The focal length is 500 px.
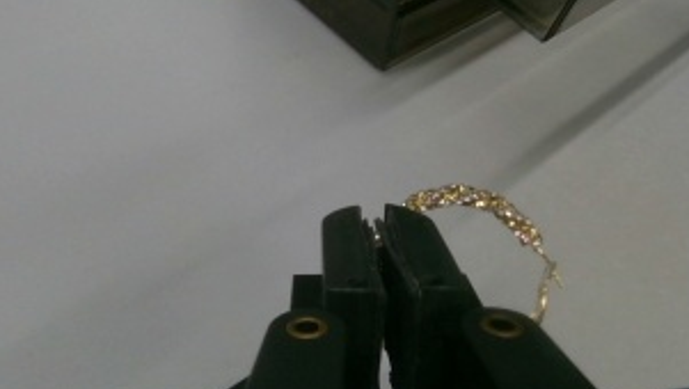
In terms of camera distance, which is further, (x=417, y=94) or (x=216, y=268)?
(x=417, y=94)

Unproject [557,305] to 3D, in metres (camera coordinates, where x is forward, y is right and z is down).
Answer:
(0.204, 0.086, 0.045)

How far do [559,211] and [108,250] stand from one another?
0.645 ft

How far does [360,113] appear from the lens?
0.825 feet

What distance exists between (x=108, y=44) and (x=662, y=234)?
28.6 centimetres

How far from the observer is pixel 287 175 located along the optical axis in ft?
0.736

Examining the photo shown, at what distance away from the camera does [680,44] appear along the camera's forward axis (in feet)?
1.036

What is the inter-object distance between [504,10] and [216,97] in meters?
0.136

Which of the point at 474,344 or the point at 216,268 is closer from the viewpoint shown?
the point at 474,344

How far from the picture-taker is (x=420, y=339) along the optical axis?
78 mm

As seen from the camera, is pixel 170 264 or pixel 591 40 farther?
pixel 591 40

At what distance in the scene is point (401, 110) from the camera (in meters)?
0.256

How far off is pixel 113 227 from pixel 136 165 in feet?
0.105

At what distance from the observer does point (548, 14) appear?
183mm

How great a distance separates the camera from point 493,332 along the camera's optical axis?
72 millimetres

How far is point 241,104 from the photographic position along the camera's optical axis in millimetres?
245

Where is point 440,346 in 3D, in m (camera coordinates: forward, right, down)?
(0.078, 0.015, 0.024)
